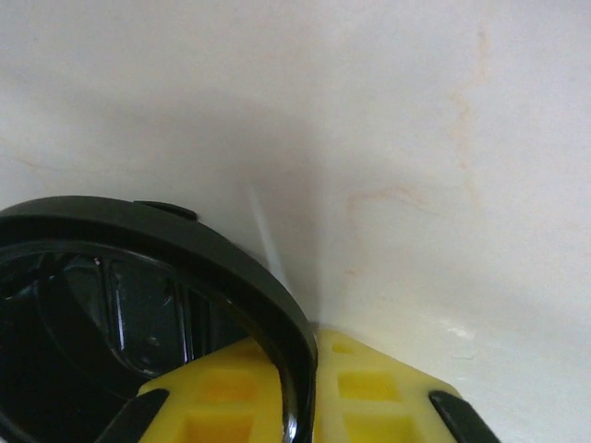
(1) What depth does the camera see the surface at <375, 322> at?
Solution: 9 centimetres
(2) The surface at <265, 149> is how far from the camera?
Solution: 8 centimetres
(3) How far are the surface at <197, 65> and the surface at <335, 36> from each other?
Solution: 3 centimetres
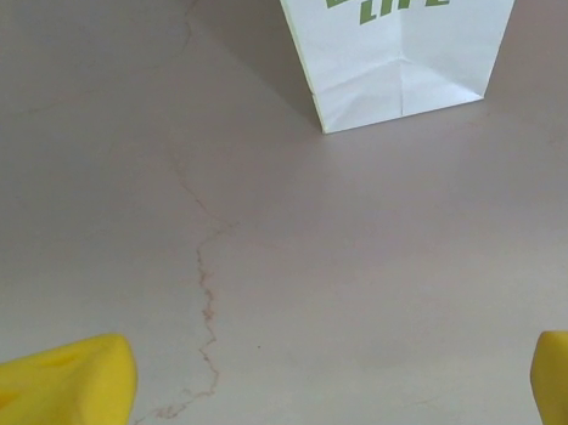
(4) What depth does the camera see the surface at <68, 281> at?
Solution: 32 centimetres
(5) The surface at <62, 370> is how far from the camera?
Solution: 8 centimetres
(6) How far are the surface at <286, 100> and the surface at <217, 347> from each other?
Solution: 17 centimetres
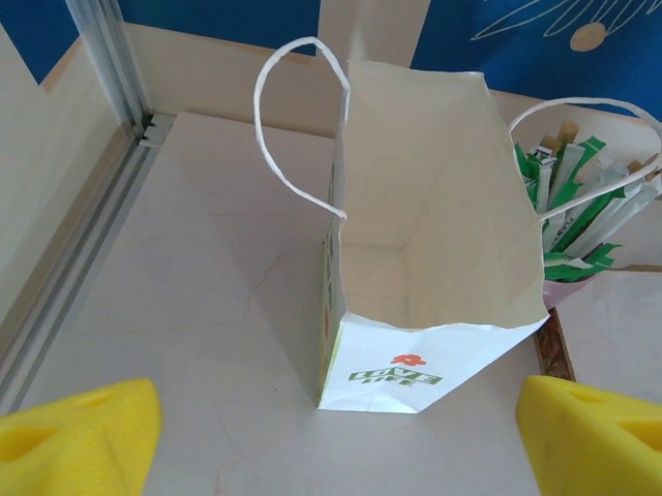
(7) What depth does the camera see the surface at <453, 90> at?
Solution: 32 centimetres
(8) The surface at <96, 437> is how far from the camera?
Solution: 7 centimetres
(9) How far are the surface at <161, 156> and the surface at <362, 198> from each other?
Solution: 31 centimetres
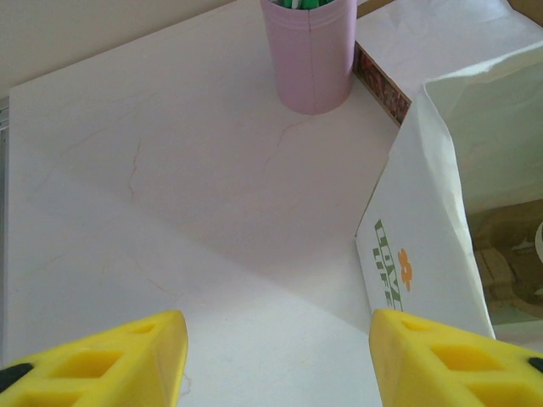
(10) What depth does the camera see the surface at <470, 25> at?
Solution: 42 centimetres
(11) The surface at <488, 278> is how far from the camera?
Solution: 31 centimetres
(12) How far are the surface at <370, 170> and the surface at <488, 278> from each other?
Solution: 17 centimetres
